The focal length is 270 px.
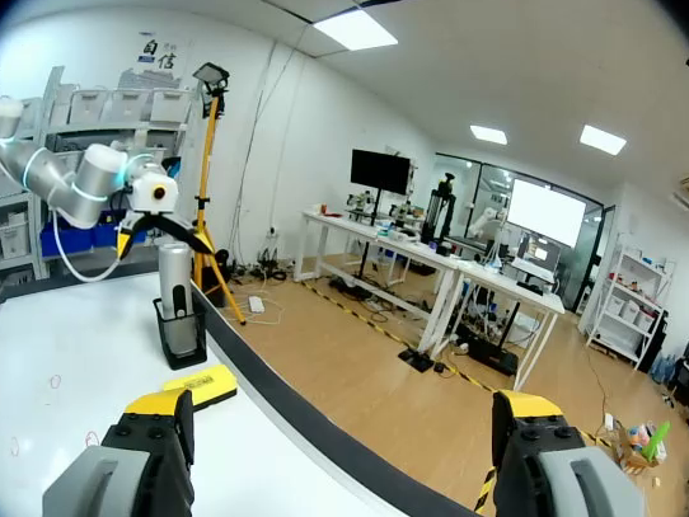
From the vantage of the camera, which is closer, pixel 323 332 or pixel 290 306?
pixel 323 332

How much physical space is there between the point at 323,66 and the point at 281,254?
2.536 meters

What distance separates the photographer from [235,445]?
25.3 centimetres

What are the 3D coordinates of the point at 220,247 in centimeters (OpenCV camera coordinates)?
(-129.2, -13.6, 259.2)

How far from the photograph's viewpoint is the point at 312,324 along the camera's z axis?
6.769ft

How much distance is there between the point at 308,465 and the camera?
0.250 m

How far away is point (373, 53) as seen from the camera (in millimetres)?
2487

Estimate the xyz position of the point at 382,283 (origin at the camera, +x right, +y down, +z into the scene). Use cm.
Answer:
(45.6, 30.6, 322.8)

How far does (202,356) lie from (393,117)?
4.706 metres

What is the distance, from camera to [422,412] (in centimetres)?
131.5

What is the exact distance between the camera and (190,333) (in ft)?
1.150

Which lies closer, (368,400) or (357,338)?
(368,400)

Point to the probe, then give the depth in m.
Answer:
(177, 281), 0.346 m

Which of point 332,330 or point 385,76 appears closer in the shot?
point 332,330

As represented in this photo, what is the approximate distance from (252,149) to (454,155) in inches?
179.30

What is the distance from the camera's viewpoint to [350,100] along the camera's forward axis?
3338mm

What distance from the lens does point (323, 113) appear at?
3.076 metres

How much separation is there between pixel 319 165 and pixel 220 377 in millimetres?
3272
